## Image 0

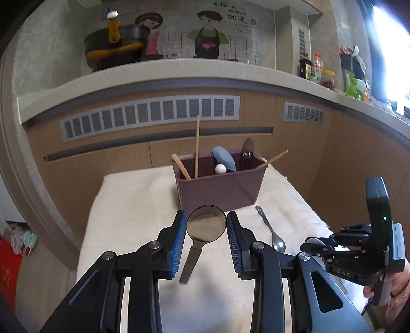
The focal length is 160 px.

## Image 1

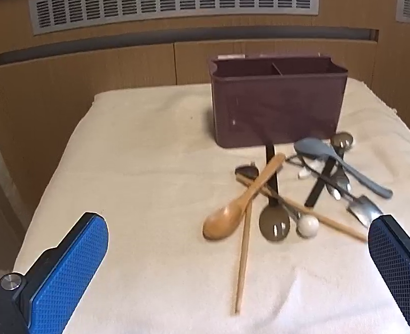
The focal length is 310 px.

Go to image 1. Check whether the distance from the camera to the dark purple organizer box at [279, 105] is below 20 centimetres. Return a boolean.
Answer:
false
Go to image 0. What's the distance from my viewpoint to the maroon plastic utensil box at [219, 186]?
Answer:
Approximately 29.5 centimetres.
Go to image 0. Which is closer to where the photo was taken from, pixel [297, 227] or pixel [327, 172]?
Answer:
Pixel [297, 227].
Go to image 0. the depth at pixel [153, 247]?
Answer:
About 7.4 centimetres from the camera.
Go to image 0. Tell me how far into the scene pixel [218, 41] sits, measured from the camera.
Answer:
Its depth is about 75.7 centimetres.
